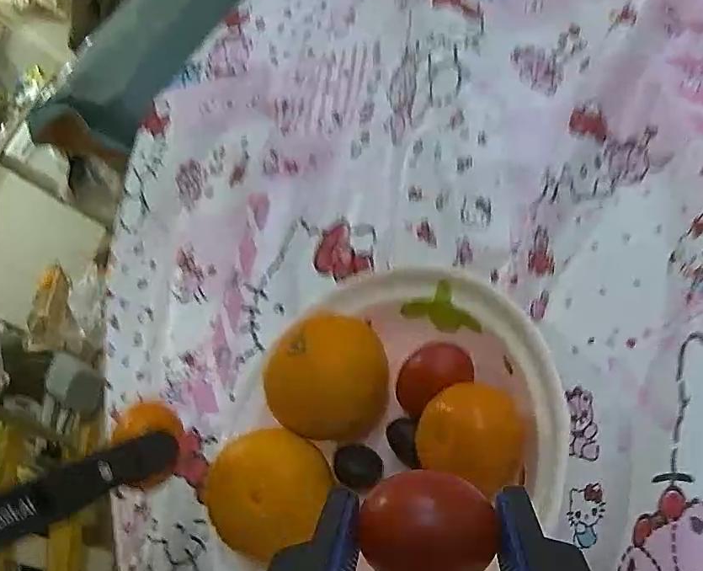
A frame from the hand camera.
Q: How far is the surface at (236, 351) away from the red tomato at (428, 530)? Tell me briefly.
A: Around 10 inches, point to point.
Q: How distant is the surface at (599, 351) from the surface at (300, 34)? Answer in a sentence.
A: The distance is about 17 inches.
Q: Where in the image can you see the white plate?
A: (545, 393)
